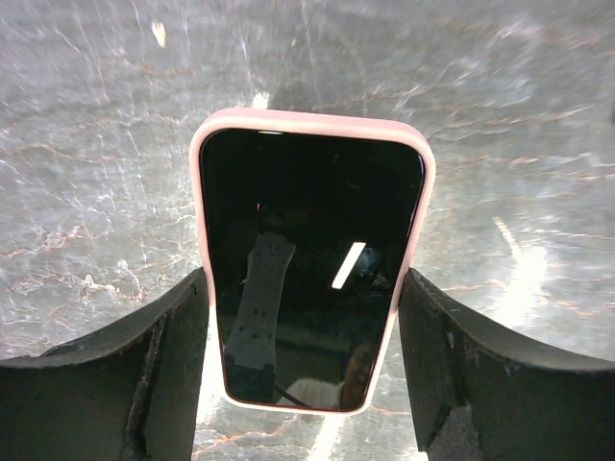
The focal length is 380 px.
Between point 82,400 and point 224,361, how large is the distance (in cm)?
11.0

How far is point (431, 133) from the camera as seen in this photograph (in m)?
0.196

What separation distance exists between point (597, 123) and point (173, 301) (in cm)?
22.0

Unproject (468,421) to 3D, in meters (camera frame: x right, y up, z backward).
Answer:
(0.034, -0.042, -0.083)

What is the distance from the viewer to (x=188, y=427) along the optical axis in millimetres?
112

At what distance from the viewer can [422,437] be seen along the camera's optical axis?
0.119 m

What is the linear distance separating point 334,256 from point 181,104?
0.120 meters

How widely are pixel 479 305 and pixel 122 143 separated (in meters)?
0.228

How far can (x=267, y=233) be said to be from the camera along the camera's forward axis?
0.131 metres

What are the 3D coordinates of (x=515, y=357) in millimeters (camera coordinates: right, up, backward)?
(36, -23, -67)

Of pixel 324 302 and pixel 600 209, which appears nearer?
pixel 324 302

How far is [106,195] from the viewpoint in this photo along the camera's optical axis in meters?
0.210

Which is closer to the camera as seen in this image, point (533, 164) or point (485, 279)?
point (533, 164)

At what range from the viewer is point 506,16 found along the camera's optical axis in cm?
17.6

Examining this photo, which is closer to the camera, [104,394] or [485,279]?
[104,394]

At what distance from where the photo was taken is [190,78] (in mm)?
187

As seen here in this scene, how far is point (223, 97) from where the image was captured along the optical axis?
0.191m
